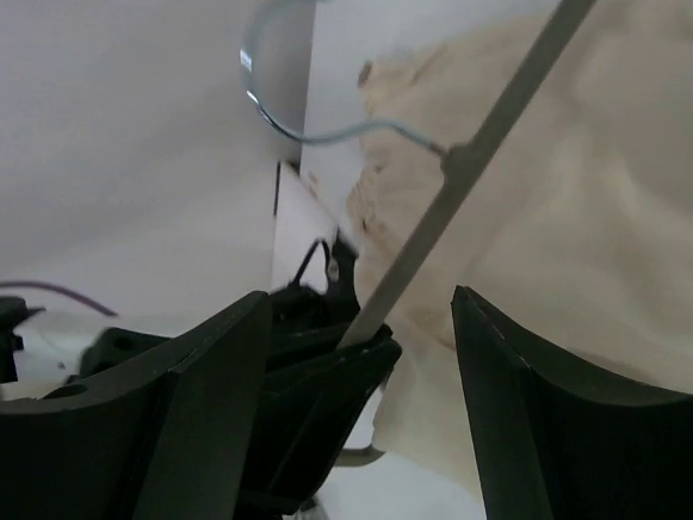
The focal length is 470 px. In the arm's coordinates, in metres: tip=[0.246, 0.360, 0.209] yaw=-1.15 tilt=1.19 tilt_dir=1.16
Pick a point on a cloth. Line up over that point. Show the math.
Cloth: pixel (605, 162)
Spot straight below the gripper: (640, 255)
Offset right in the image ≈ -0.020 m
Offset up in the image ≈ 0.045 m
Image right, in the arm's axes = (cos(yaw), sin(yaw)) = (cos(-1.15), sin(-1.15)) = (0.408, -0.913)
Image up, in the arm's axes = (-sin(yaw), cos(yaw)) = (0.913, 0.408)
Move = offset right · image right + offset up · image up = -0.020 · (0.408, -0.913) + 0.045 · (0.913, 0.408) = (0.033, 0.037) m
Target = tip + move = (0.246, 0.360) + (0.033, 0.037) = (0.279, 0.397) m
Distance to move = √(0.033² + 0.037²) = 0.050 m
Lined up before moving (within 0.02 m)? 0.050 ≥ 0.02, so no
